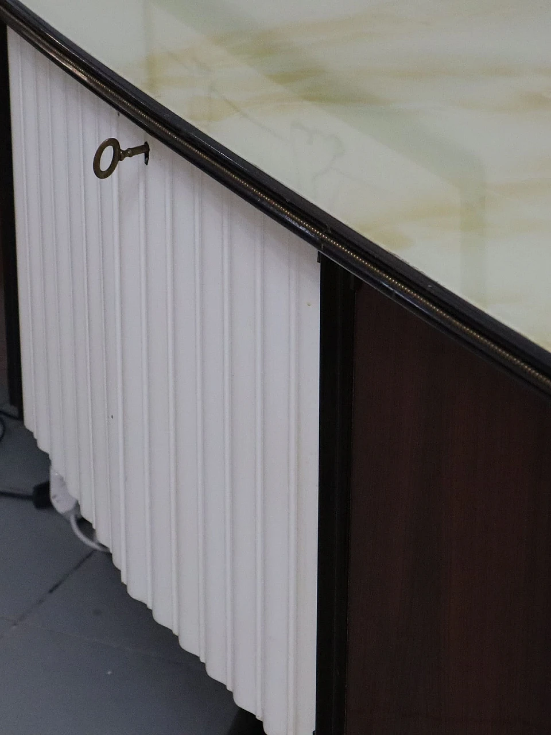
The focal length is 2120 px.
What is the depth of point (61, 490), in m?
2.803
